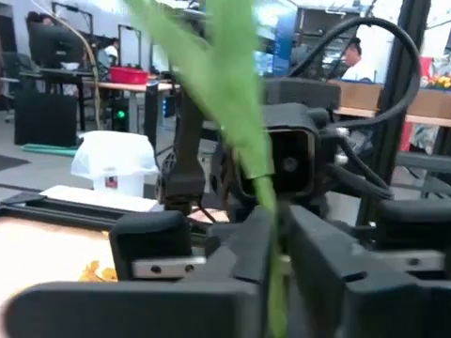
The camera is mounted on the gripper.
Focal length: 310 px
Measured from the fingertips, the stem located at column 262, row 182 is 0.7 inches away.
